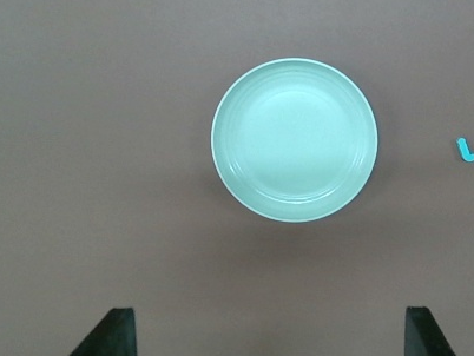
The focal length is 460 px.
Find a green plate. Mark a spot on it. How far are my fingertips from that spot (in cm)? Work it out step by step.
Where the fingertips would meet: at (272, 316), depth ≈ 16.4 cm
Green plate: at (293, 133), depth ≈ 56.4 cm
Ahead = object depth - fingertip depth = 56.4 - 16.4 = 40.0 cm
Right of the fingertips ≈ 0.1 cm
Down from the fingertips ≈ -7.5 cm
Distance = √(ahead² + right² + down²) = √(40.0² + 0.1² + (-7.5)²) = 40.7 cm
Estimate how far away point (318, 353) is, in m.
0.616
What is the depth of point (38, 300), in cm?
60.9
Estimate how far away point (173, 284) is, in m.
0.603
